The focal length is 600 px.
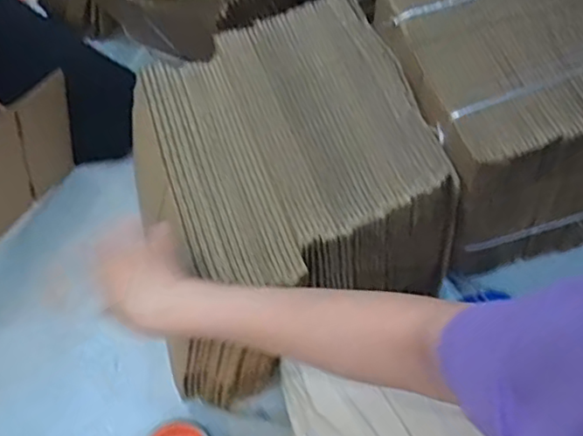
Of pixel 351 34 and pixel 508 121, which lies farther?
pixel 351 34

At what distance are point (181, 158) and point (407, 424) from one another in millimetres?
371

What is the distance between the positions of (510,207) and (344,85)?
0.24m

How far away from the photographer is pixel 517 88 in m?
0.67

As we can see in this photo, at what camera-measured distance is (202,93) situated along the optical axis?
0.73m

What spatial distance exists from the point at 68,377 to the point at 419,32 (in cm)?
64.2

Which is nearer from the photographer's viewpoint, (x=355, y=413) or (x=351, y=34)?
(x=355, y=413)

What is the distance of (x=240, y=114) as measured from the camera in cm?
70.3

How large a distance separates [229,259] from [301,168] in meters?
0.12

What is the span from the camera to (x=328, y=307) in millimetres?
453

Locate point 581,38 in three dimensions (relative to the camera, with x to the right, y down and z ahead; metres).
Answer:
(0.340, -0.210, 0.685)

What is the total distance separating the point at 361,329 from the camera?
0.43 metres

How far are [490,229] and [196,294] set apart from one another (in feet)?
1.34

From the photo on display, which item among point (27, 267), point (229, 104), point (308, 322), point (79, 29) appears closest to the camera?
point (308, 322)

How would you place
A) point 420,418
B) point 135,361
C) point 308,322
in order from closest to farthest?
point 308,322
point 420,418
point 135,361

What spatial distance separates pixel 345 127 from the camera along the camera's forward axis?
67.0 centimetres

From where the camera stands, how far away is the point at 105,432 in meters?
0.78

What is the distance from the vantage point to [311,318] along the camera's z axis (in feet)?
1.49

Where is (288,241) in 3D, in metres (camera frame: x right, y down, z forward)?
(-0.003, 0.023, 0.600)

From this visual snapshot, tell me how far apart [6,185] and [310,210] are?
20.03 inches

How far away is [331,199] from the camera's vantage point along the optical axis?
0.61m

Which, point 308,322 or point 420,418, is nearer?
point 308,322

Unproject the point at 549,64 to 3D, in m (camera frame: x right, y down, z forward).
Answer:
(0.302, -0.180, 0.687)
